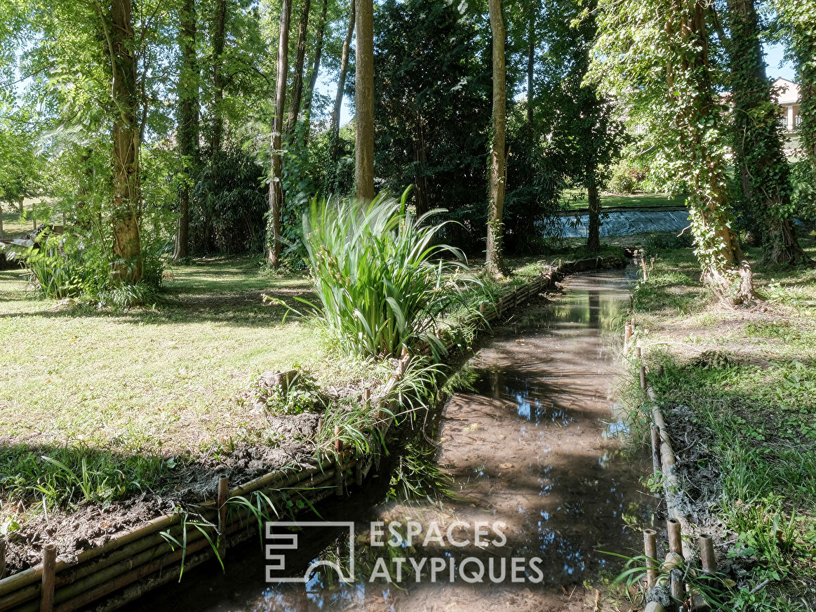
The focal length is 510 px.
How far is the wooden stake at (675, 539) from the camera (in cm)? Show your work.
Edge pixels: (674, 519), (676, 553)
Physical size ≈ 12.1 cm
Apparent size = √((676 − 674)² + (553 − 519)²) = 34 px
Distance = focal length × physical size ÷ apparent size = 510 × 12.1 ÷ 34 = 181.5 cm
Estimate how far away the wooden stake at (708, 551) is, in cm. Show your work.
Edge pixels: (705, 534), (709, 573)
Physical size ≈ 13.8 cm
Apparent size = √((709 − 705)² + (573 − 534)²) = 39 px
Distance = focal length × physical size ÷ apparent size = 510 × 13.8 ÷ 39 = 180.5 cm
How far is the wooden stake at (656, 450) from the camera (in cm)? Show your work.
Edge pixels: (654, 424), (656, 476)
Physical size ≈ 29.8 cm
Apparent size = √((656 − 654)² + (476 − 424)²) = 52 px
Distance = focal length × physical size ÷ apparent size = 510 × 29.8 ÷ 52 = 292.3 cm
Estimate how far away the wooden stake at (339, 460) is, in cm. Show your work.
Edge pixels: (338, 425), (340, 496)
Physical size ≈ 39.2 cm
Apparent size = √((340 − 338)² + (496 − 425)²) = 71 px
Distance = focal length × physical size ÷ apparent size = 510 × 39.2 ÷ 71 = 281.6 cm
